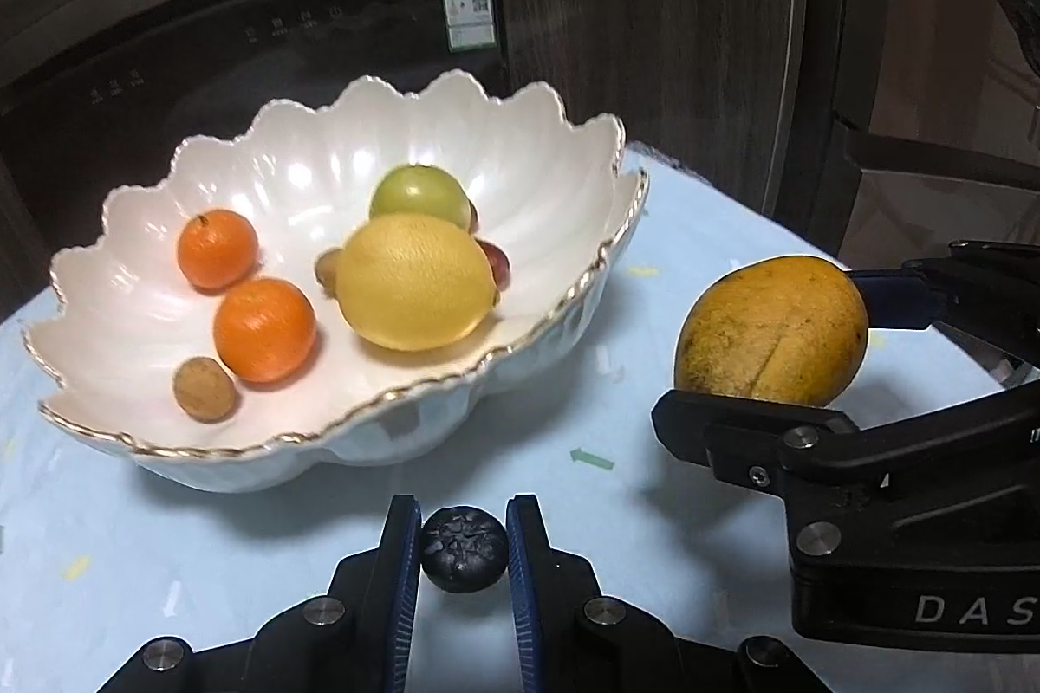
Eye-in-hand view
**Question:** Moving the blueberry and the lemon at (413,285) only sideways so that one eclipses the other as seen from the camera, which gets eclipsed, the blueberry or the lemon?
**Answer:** the lemon

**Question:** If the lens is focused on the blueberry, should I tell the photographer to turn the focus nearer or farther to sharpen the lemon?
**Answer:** farther

